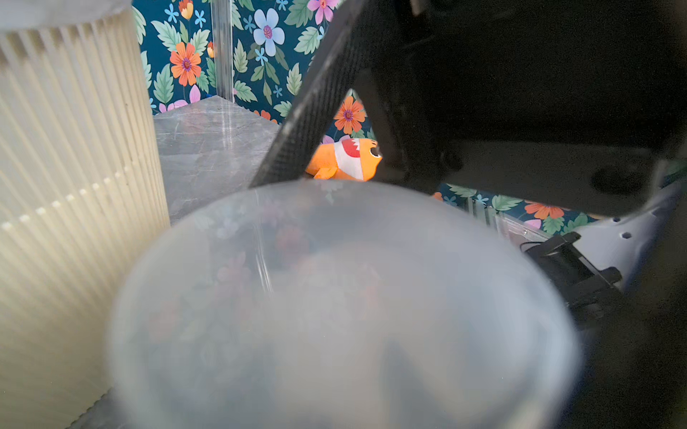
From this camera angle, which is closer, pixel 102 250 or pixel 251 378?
pixel 251 378

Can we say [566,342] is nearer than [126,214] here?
Yes

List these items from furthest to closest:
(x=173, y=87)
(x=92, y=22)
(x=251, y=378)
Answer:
1. (x=173, y=87)
2. (x=92, y=22)
3. (x=251, y=378)

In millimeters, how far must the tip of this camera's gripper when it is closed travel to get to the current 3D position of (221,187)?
398

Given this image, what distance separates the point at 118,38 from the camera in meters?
0.115

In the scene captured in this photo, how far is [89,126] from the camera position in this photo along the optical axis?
0.116m

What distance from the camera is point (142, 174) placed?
16.1 cm

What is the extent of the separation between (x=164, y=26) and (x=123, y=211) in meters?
0.514

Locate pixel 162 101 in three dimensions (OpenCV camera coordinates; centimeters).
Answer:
(-38.1, -24.2, 54.0)

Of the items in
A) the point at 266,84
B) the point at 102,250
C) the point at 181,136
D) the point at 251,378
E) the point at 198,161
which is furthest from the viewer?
the point at 266,84

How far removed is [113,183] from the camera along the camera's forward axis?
142mm

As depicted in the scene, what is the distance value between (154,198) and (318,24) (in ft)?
1.642

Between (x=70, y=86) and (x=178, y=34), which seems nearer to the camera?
(x=70, y=86)

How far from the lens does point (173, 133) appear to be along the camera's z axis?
497 mm

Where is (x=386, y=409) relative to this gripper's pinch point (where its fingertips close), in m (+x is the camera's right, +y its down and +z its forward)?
(0.008, -0.024, -0.060)

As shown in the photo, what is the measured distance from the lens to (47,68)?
92 millimetres

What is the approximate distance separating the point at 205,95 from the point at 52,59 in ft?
2.058

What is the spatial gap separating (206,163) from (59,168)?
0.370m

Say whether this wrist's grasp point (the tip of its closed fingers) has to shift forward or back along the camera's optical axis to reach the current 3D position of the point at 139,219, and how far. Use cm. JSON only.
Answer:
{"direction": "forward", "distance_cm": 7.6}

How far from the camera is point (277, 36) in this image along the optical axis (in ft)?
1.800

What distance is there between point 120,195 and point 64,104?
0.061m

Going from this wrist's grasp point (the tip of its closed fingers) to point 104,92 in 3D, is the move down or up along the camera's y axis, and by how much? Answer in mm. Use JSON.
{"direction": "up", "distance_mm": 107}

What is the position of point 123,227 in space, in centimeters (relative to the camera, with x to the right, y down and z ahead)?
(-14.0, 0.7, 16.1)

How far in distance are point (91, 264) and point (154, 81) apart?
0.511 m

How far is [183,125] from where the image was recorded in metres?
0.523

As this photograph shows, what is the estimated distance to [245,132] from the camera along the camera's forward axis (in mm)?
562

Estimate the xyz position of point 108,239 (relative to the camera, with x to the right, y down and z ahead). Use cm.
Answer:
(-14.5, 1.4, 15.5)
